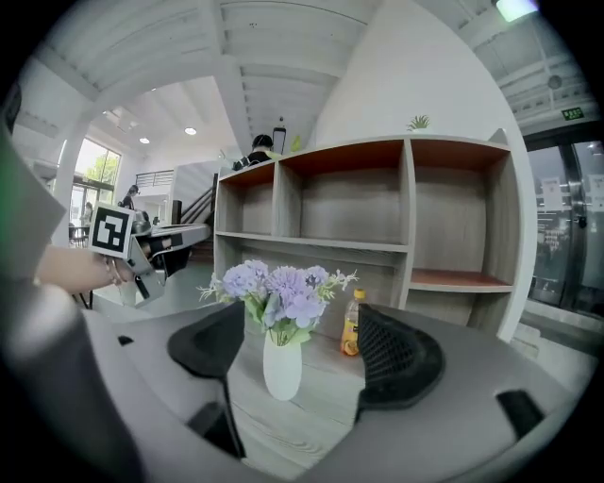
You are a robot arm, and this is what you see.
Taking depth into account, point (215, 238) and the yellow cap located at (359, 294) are 0.537m apart.
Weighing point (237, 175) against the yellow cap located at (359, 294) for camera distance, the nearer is the yellow cap located at (359, 294).
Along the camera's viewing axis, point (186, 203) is 2.862m out.
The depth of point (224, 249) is 0.547m.
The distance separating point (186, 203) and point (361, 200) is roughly 3.951m.
